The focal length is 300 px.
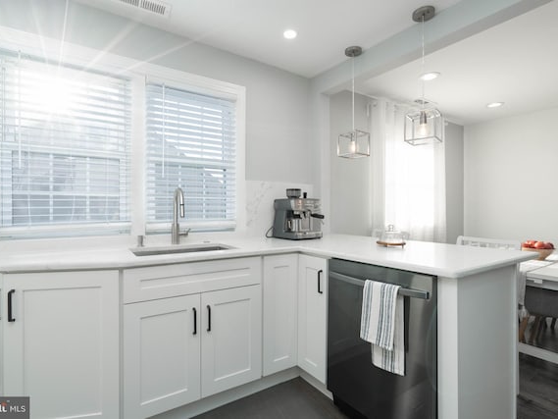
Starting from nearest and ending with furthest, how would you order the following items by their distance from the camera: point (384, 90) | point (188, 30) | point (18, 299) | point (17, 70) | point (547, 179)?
point (18, 299)
point (17, 70)
point (188, 30)
point (384, 90)
point (547, 179)

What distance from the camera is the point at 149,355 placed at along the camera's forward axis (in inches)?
60.5

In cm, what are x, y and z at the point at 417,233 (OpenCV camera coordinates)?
(177, 30, 387)

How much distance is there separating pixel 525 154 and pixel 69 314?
216 inches

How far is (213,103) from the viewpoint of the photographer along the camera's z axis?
8.00ft

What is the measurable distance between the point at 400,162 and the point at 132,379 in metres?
3.49

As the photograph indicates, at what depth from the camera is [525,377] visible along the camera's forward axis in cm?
215

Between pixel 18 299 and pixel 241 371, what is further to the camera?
pixel 241 371

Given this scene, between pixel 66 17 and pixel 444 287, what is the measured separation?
2577mm

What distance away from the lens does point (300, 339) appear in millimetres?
2045

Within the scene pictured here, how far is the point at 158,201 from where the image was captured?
218cm

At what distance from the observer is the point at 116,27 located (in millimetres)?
1995

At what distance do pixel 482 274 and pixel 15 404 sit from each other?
2.18 m

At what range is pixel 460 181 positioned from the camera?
491 cm

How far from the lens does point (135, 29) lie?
207cm

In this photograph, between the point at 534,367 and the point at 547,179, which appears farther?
the point at 547,179

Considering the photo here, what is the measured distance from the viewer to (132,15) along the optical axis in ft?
6.56

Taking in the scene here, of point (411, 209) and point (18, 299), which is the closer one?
point (18, 299)

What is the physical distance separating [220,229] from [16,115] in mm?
1454

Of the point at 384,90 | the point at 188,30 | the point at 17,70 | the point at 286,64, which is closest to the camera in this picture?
the point at 17,70

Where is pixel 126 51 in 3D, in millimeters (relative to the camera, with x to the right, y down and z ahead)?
(-1045, -1079, 2037)

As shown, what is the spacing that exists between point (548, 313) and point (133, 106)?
330 cm

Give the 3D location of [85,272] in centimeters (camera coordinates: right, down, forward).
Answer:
(-91, 29, 140)
